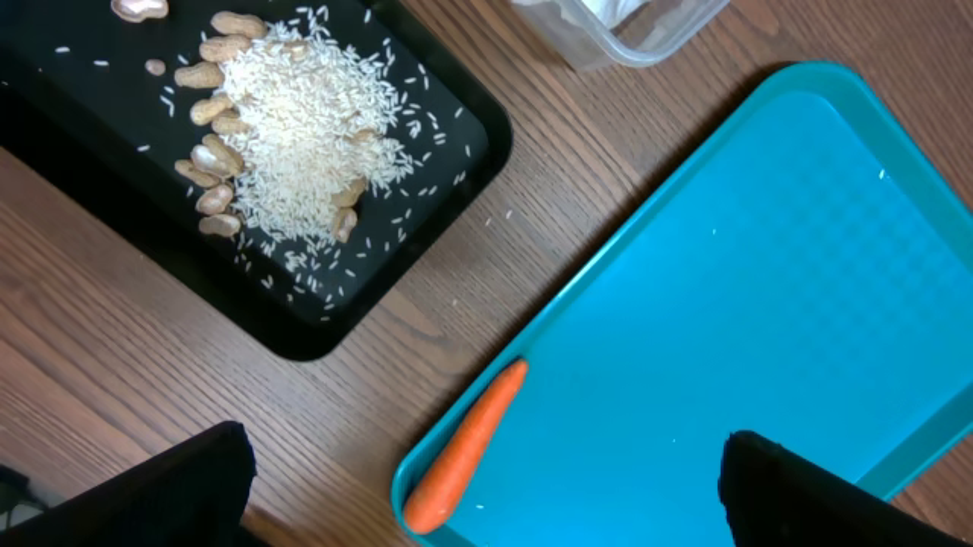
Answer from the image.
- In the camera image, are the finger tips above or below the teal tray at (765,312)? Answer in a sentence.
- The finger tips appear below the teal tray at (765,312) in the camera image.
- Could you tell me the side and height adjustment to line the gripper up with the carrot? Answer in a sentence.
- The end effector points straight at the carrot after shifting 33 millimetres to the left and 199 millimetres down.
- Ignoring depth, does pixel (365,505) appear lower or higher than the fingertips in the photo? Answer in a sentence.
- In the photo, pixel (365,505) appears lower than the fingertips.
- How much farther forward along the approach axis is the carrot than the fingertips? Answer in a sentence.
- Moving straight along its axis, the tool tip reaches the level of the carrot after 155 millimetres.
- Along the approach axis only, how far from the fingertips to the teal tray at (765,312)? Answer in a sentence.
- The along-axis distance from the fingertips to the teal tray works out to 224 millimetres.
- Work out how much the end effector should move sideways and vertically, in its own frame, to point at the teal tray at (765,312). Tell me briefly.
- Go 193 millimetres to the right and 101 millimetres down.
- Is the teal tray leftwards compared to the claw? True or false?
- False
